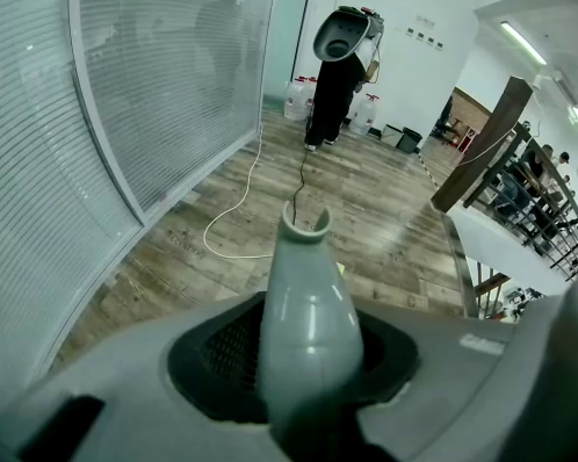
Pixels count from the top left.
Operator: Estimate how far the spot at <402, 246> lies from the spot at <264, 244> in the physical scene. Tell me briefly.
Robot: About 90.6 cm.
Operator: Tell me which of the spot at <125, 235> and the spot at <440, 262> sits nearer to the lens. Tell me briefly.
Robot: Should be the spot at <125, 235>.
Operator: Tell me the distance from the viewpoint to the spot at <358, 204>. Tell me briefly.
Robot: 124.3 cm from the camera.
Operator: Taking 300 cm as the threshold, is the spot at <306, 183> beyond it from the camera? True or false?
Robot: false
Operator: Say which is nearer to the lens: the spot at <402, 246> or the spot at <306, 170>. Answer in a sentence.
Robot: That would be the spot at <402, 246>.
Operator: Camera distance of the spot at <264, 244>? Tell me briefly.
Robot: 92.3 cm from the camera.
